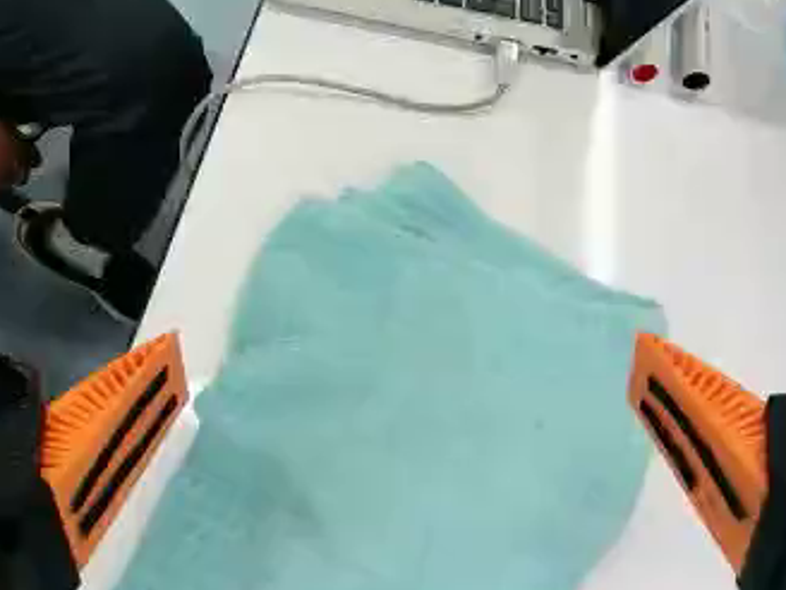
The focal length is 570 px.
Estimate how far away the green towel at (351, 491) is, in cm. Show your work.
Actual size: about 15.6 cm
Edges: (202, 426), (575, 589)
Size in the image = sqrt((575 - 202)^2 + (589 - 426)^2) = 407 px
Distance from the camera = focal length * actual size / size in the image = 570 * 15.6 / 407 = 21.8 cm
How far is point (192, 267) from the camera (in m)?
0.272
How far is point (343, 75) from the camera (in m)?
0.344
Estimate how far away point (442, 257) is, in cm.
27.6
